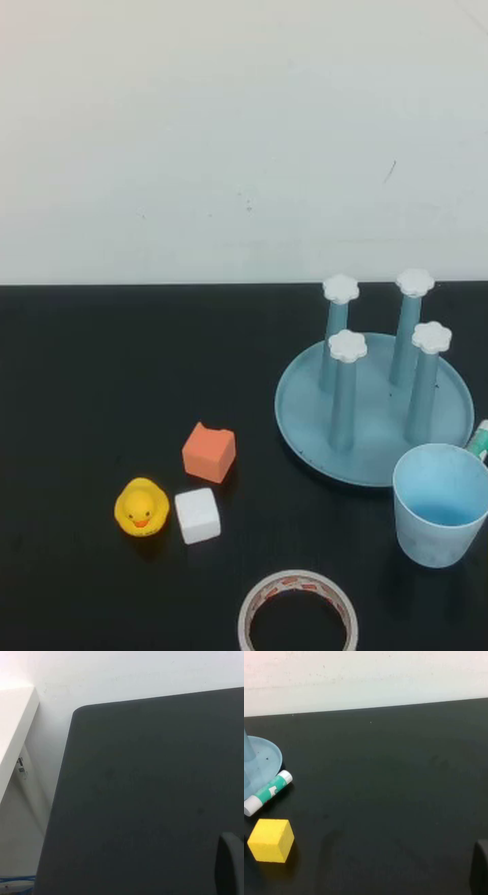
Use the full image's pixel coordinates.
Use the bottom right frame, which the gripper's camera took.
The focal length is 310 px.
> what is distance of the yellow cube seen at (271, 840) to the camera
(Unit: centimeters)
28.7cm
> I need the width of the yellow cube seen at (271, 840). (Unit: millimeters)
43mm
